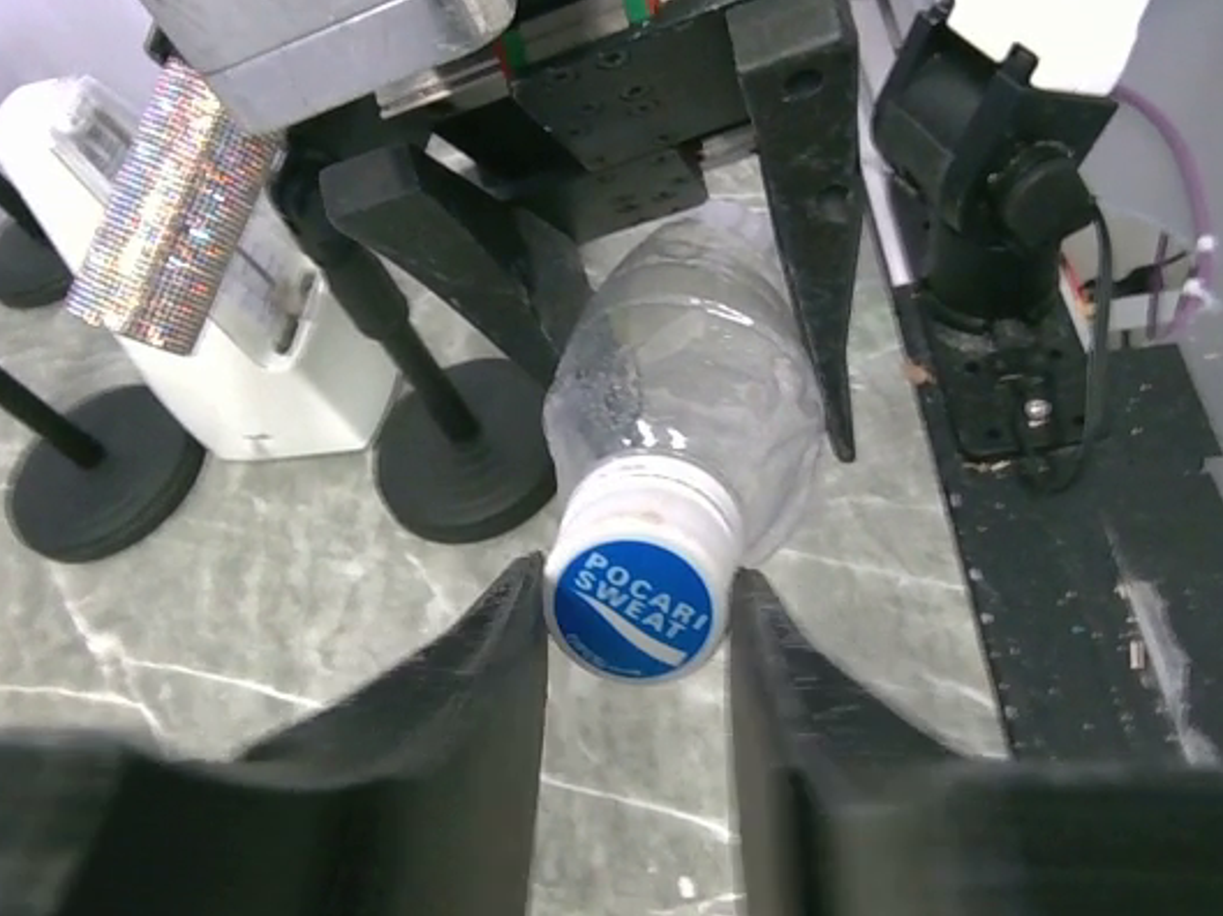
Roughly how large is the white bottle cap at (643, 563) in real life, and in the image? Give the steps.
True size ≈ 3.5 cm
Opposite edges: (617, 676), (668, 458)
Apparent size = sqrt((668 - 617)^2 + (676 - 458)^2) = 224 px
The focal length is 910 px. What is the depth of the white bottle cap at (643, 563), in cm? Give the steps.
Depth = focal length * true size / apparent size = 910 * 3.5 / 224 = 14.2 cm
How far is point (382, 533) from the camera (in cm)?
46.8
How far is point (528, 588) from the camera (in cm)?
13.2
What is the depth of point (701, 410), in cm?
16.7
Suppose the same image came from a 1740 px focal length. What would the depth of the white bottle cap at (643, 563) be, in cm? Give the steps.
Depth = focal length * true size / apparent size = 1740 * 3.5 / 224 = 27.2 cm
